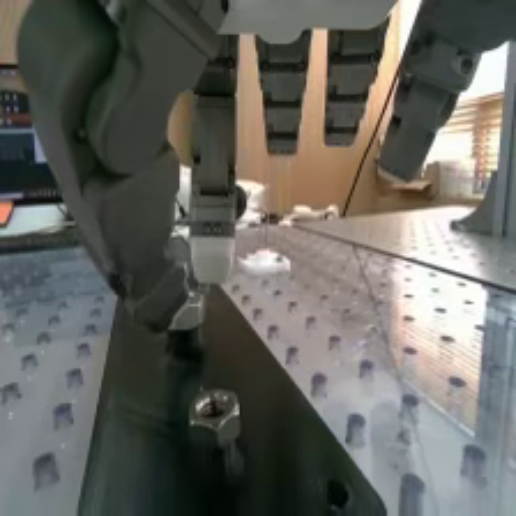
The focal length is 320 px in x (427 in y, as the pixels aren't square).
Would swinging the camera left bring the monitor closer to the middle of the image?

Yes

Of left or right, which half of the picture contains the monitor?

Left

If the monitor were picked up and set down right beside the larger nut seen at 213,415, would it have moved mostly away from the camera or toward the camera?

Toward the camera

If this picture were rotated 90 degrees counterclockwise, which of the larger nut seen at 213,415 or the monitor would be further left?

The monitor

